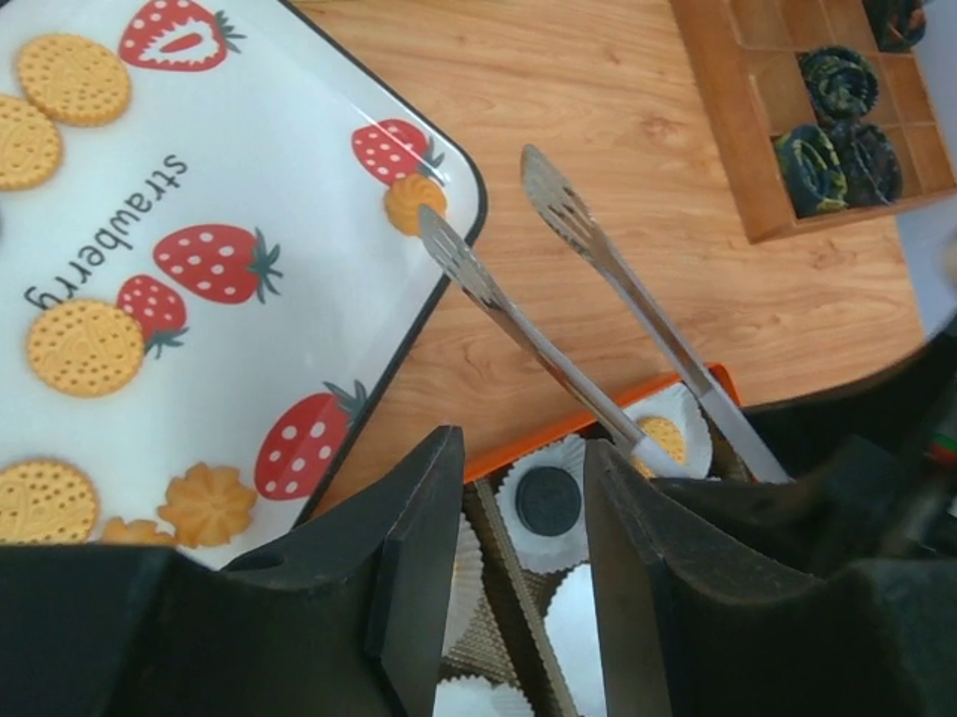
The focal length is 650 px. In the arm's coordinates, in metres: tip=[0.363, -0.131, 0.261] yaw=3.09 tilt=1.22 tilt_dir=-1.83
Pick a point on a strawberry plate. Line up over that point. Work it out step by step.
Strawberry plate: at (219, 217)
Where the gripper would land: (300, 505)
Gap right in the image ≈ -0.064 m
Gap up in the image ≈ 0.154 m
Image right, in the arm's axes = (cos(yaw), sin(yaw)) = (cos(3.09), sin(3.09)) = (-0.999, 0.052)
Image up, in the arm's axes = (-sin(yaw), cos(yaw)) = (-0.052, -0.999)
Move = gap right * image right + gap up * image up = -0.064 * (-0.999, 0.052) + 0.154 * (-0.052, -0.999) = (0.056, -0.157) m
New position = tip + move = (0.363, -0.131) + (0.056, -0.157) = (0.419, -0.288) m
Length of the move = sqrt(0.056^2 + (-0.157)^2) = 0.167 m
Already lined up (within 0.02 m)? 0.167 >= 0.02, so no
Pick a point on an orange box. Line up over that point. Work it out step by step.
Orange box: at (491, 462)
Where the gripper would land: (300, 505)
Gap right in the image ≈ 0.098 m
Gap up in the image ≈ 0.029 m
Image right, in the arm's axes = (cos(yaw), sin(yaw)) = (cos(3.09), sin(3.09)) = (-0.999, 0.052)
Image up, in the arm's axes = (-sin(yaw), cos(yaw)) = (-0.052, -0.999)
Move = gap right * image right + gap up * image up = 0.098 * (-0.999, 0.052) + 0.029 * (-0.052, -0.999) = (-0.099, -0.024) m
New position = tip + move = (0.363, -0.131) + (-0.099, -0.024) = (0.264, -0.155) m
Length of the move = sqrt((-0.099)^2 + (-0.024)^2) = 0.102 m
Already lined up (within 0.02 m)? 0.102 >= 0.02, so no
